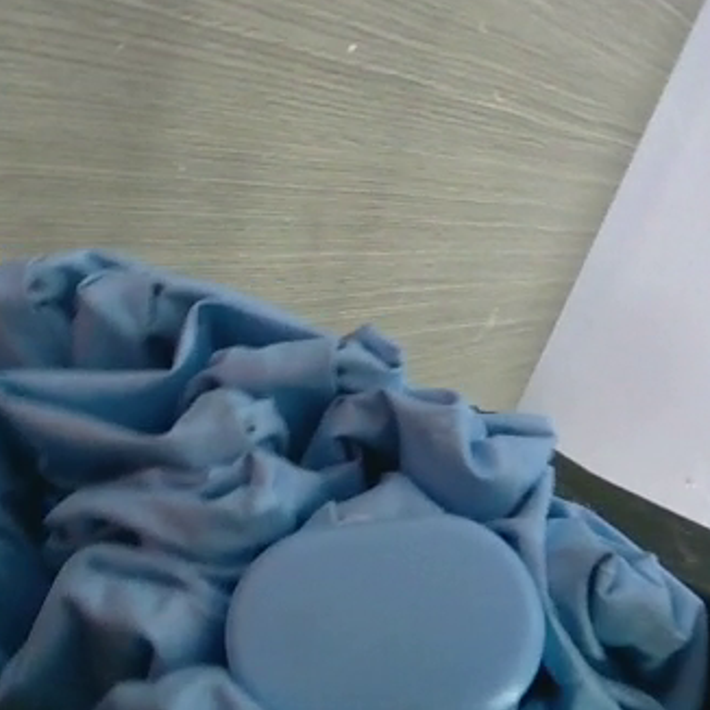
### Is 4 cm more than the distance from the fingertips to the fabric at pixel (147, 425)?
no

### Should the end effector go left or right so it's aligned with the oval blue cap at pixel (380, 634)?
right

